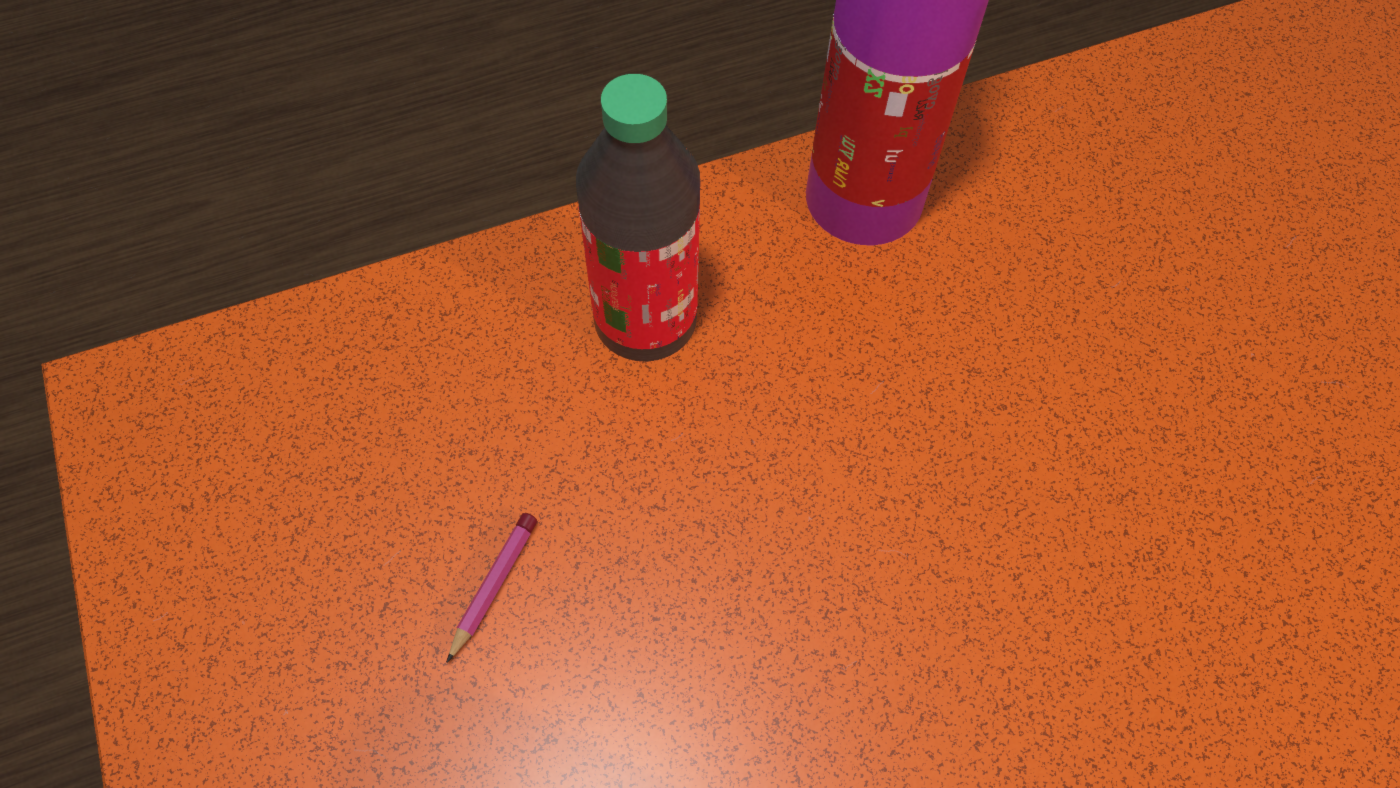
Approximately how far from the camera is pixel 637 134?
1.694 ft

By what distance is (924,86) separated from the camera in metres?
0.59

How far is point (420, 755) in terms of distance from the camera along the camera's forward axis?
0.57m

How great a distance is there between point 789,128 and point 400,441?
1170 mm

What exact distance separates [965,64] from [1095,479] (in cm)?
24.2

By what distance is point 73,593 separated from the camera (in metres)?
1.35

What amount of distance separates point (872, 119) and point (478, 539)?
313 mm

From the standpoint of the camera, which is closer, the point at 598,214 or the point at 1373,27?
the point at 598,214

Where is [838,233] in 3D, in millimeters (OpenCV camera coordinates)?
(87, -101, 711)

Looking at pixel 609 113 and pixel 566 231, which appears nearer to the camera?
pixel 609 113

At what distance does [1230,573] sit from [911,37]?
335 mm

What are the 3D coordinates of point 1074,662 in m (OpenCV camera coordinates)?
(0.196, 0.141, 0.594)

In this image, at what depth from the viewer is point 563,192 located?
1633 mm

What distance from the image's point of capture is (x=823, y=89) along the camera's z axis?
0.64m

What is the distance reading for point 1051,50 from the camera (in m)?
1.77

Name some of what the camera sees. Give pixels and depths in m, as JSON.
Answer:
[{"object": "pencil", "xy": [492, 582], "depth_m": 0.599}]

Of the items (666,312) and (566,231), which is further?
(566,231)

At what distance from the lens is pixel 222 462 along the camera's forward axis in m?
0.64
